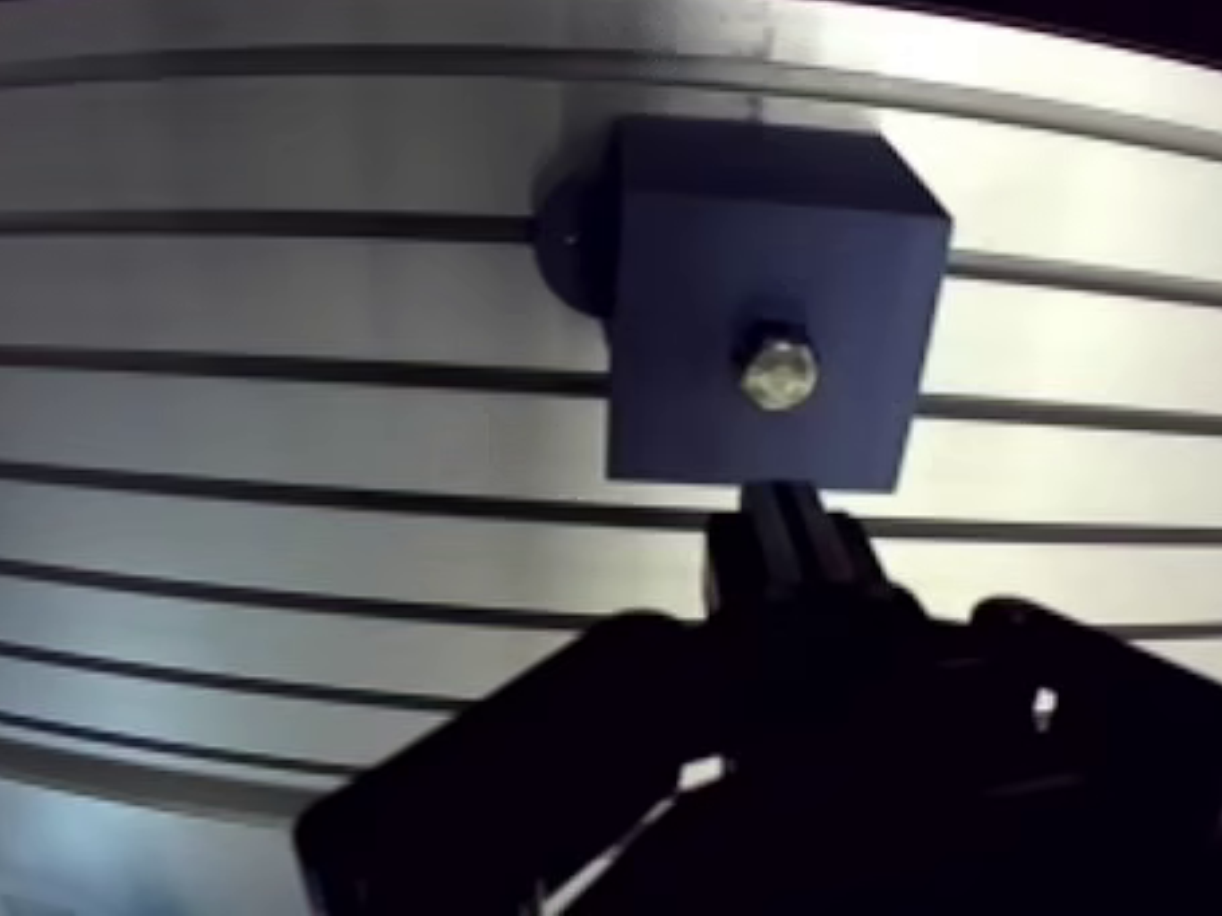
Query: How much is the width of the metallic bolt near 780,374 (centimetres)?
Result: ~1.7cm
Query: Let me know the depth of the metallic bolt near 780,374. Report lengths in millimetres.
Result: ~228mm
